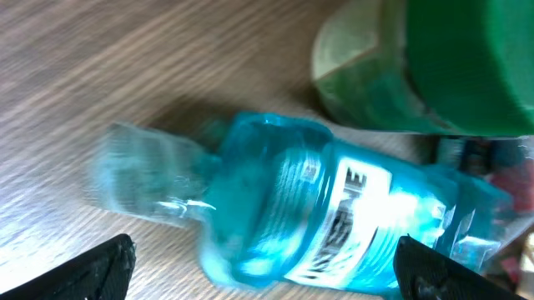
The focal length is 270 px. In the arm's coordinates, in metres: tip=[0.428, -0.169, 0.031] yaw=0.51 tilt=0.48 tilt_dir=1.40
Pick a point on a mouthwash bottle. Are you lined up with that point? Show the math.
Mouthwash bottle: pixel (306, 203)
Where the gripper would land: (263, 247)
Gap right in the picture ≈ 0.015 m
Gap up in the picture ≈ 0.015 m
Picture right, in the arm's axes = (cos(yaw), sin(yaw)) = (cos(0.51), sin(0.51)) = (0.873, 0.488)
Picture up, in the arm's axes = (-sin(yaw), cos(yaw)) = (-0.488, 0.873)
Move = gap right · picture right + gap up · picture up = 0.015 · (0.873, 0.488) + 0.015 · (-0.488, 0.873) = (0.006, 0.020) m
New position = tip + move = (0.428, -0.169) + (0.006, 0.020) = (0.434, -0.149) m
Distance to move = √(0.006² + 0.020²) = 0.021 m
Lined up (within 0.02 m)? 0.021 ≥ 0.02, so no
